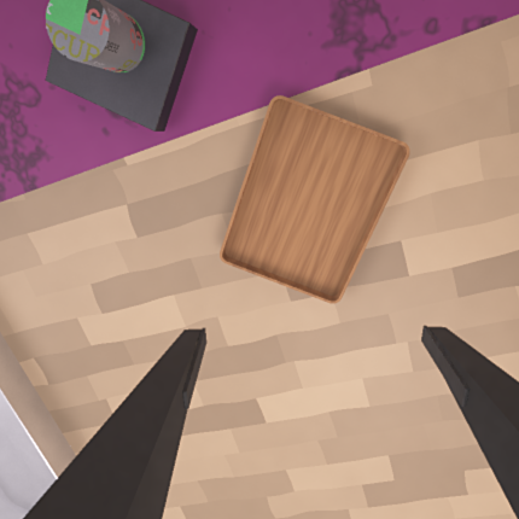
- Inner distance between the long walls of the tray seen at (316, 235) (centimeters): 7.7 centimetres
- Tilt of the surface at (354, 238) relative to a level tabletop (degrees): 1°
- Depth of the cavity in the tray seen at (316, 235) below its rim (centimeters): 0.8 centimetres
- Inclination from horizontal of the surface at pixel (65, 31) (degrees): 0°
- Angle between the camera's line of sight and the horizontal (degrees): 69°
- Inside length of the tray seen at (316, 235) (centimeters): 9.9 centimetres
